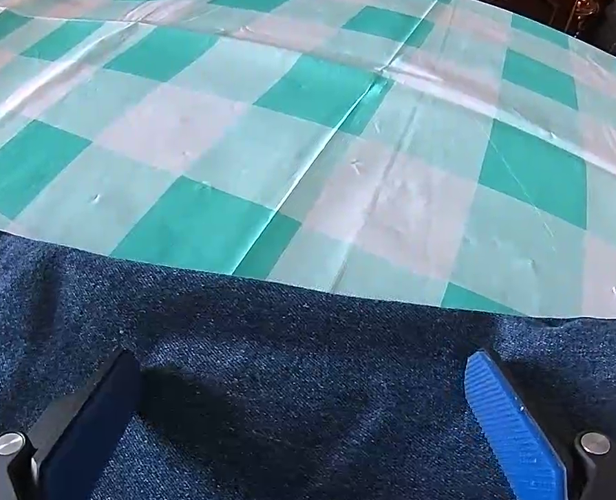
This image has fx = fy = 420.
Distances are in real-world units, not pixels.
A straight line from point (475, 167) to point (116, 384) would be 16.5cm long.
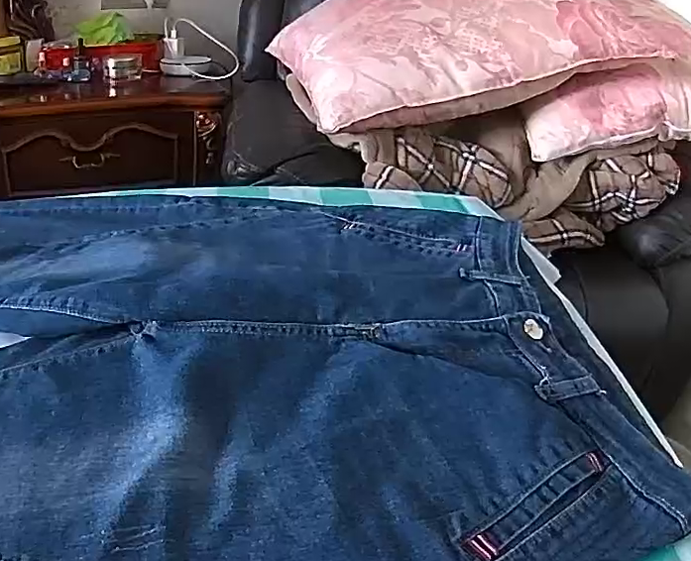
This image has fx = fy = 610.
A straight line from point (419, 364) to point (466, 337) would be 5.0cm long.
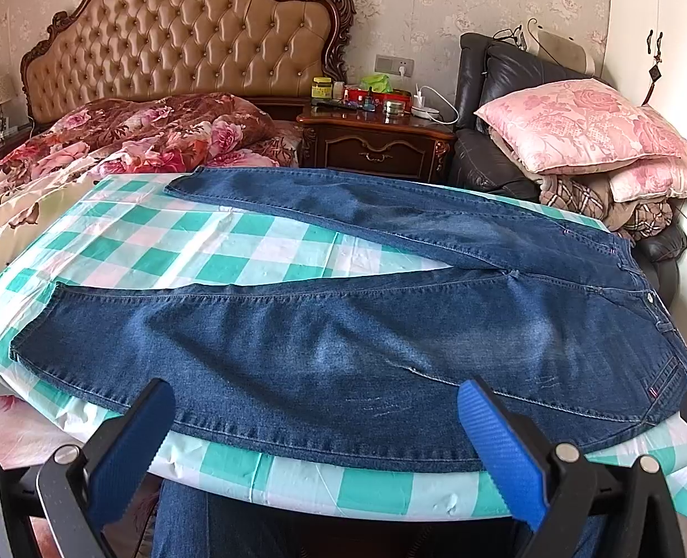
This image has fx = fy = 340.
A straight line from point (536, 177) to point (497, 349) would be 68.6cm long.
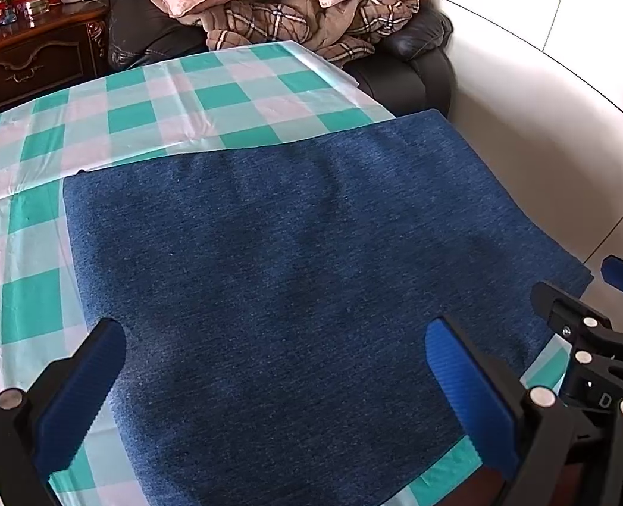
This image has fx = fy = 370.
A straight line from point (91, 67) to point (148, 282) would be 100.2cm long.
